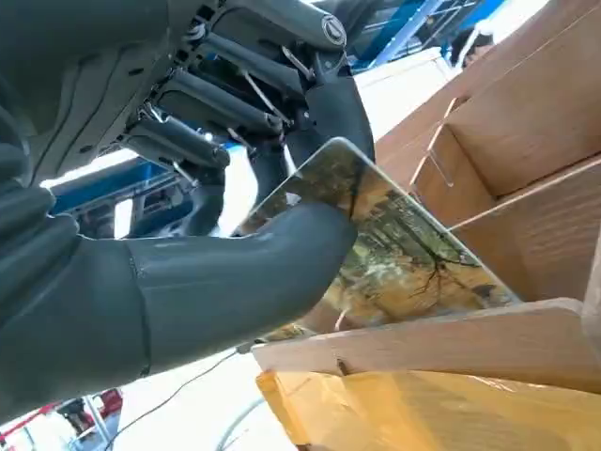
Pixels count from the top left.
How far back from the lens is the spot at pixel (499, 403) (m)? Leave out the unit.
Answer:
0.090
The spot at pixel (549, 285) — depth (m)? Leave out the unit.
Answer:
0.105
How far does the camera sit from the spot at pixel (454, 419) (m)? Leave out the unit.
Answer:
0.108
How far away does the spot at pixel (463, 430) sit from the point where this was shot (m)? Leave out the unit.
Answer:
0.108
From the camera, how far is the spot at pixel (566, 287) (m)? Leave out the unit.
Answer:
0.102
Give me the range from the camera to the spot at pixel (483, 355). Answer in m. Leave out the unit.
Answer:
0.089
